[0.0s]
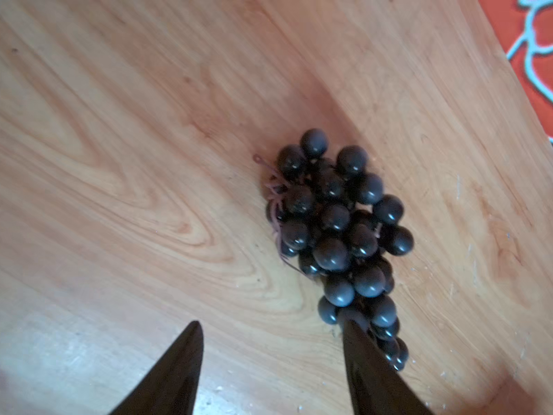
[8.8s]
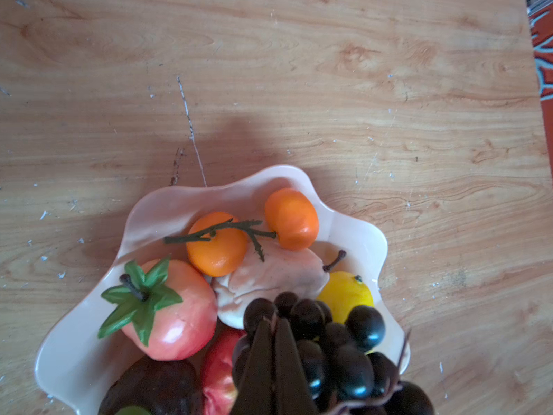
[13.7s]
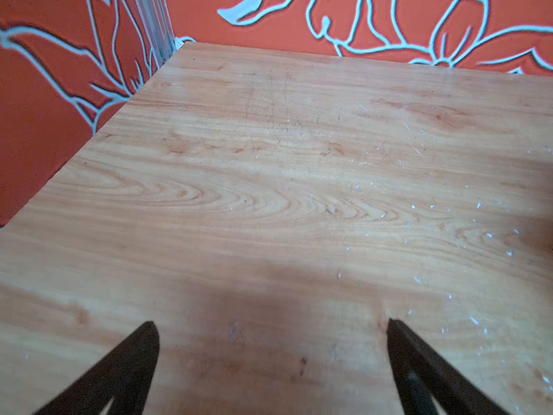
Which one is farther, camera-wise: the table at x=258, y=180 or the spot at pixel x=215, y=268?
table at x=258, y=180
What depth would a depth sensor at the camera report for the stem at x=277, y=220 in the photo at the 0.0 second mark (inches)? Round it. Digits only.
6
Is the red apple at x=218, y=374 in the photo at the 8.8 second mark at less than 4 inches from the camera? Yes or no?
no
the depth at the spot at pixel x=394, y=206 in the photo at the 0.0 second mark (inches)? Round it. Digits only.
6
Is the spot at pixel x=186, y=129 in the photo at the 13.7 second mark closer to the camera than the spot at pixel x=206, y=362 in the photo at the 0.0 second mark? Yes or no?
no
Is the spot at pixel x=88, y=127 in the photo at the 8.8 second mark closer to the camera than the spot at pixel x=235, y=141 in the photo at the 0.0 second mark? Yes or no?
no
